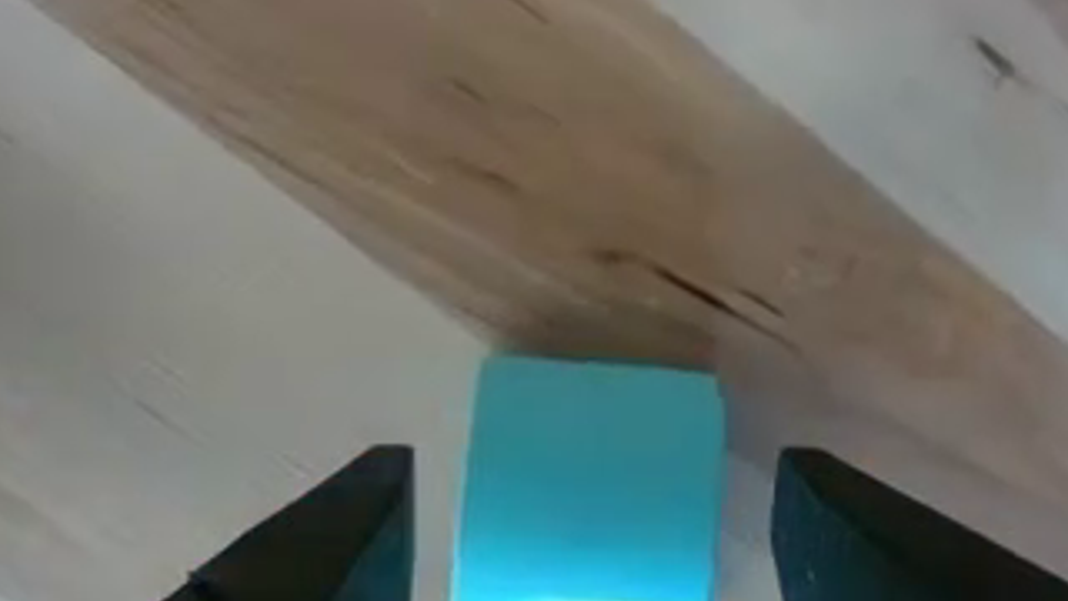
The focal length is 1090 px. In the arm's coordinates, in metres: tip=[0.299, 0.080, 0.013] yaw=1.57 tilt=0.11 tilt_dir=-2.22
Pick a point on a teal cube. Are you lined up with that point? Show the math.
Teal cube: pixel (585, 505)
Going straight down, the gripper lands at: (614, 448)
Error right in the picture ≈ -0.003 m
Error up in the picture ≈ -0.006 m
Picture right, in the arm's axes = (cos(yaw), sin(yaw)) = (cos(1.57), sin(1.57)) = (0.001, 1.000)
Picture up, in the arm's axes = (-sin(yaw), cos(yaw)) = (-1.000, 0.001)
Move = error right * picture right + error up * picture up = -0.003 * (0.001, 1.000) + (-0.006) * (-1.000, 0.001) = (0.006, -0.003) m
Goal = tip + move = (0.299, 0.080) + (0.006, -0.003) = (0.305, 0.077) m
Length of the move = sqrt(0.006^2 + (-0.003)^2) = 0.007 m
Lined up (within 0.02 m)? 0.007 < 0.02, so yes
